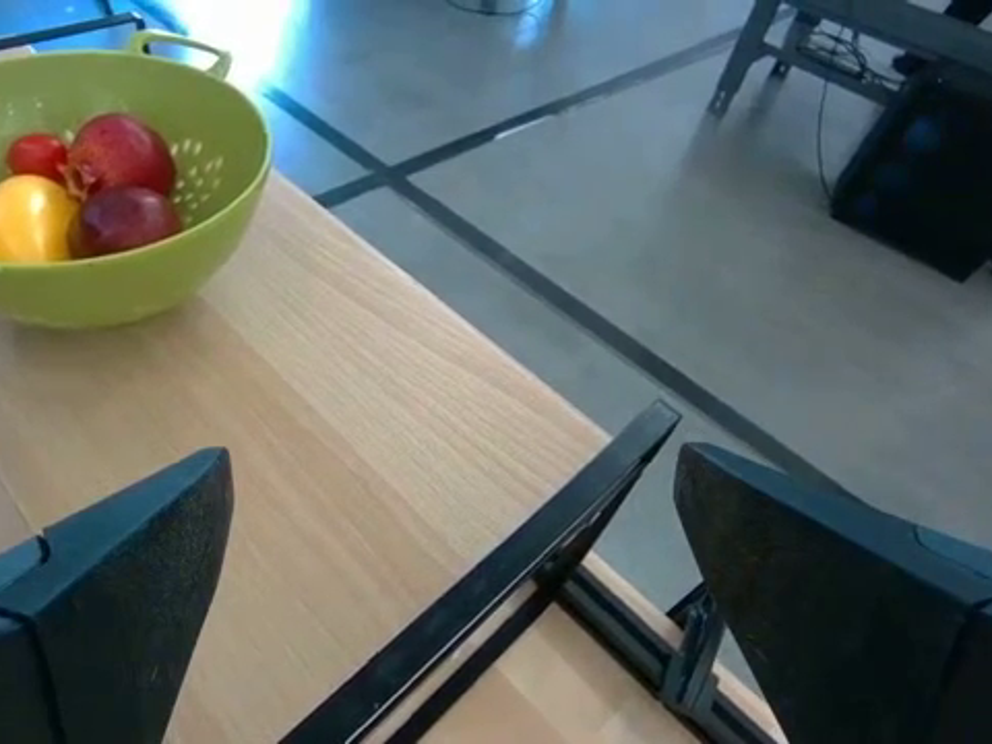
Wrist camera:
Side of the gripper the red fruit @ [118, 158] is on (as seen in the image): left
The correct sideways move for the gripper to line up with the yellow fruit @ [23, 213] is to the left.
